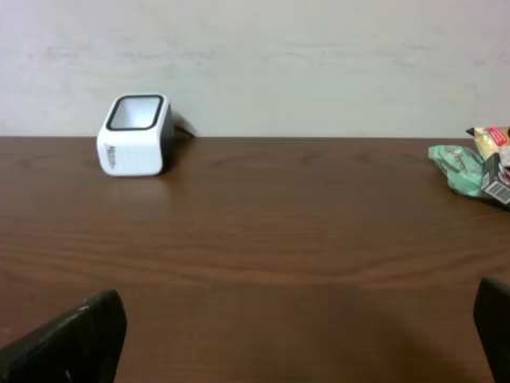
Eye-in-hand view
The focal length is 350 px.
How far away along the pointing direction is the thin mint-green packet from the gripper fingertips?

14.8 inches.

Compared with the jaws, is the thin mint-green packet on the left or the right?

Right.

